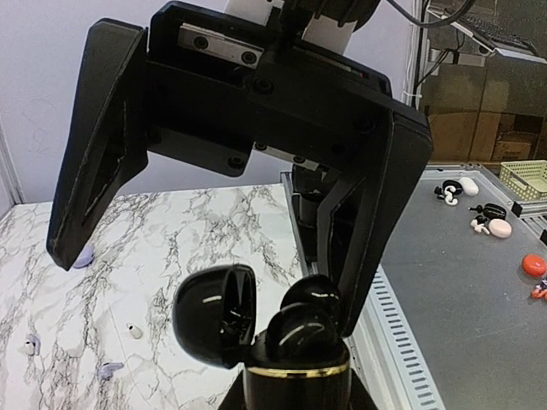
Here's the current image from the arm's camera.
In this image, the depth of the surface at (453,124) is roughly two hundred fifty centimetres.
Between the surface at (545,122) and the surface at (59,329), the greater distance from the camera belongs to the surface at (545,122).
The surface at (536,278) has a depth from the camera of forty-five centimetres.
Along the camera's viewing axis, the surface at (443,122) is two hundred forty-nine centimetres out.
By my estimate, the surface at (412,163) is eleven centimetres from the camera.
Measured point to point, the surface at (59,329) and the surface at (393,128) are fifty centimetres apart.
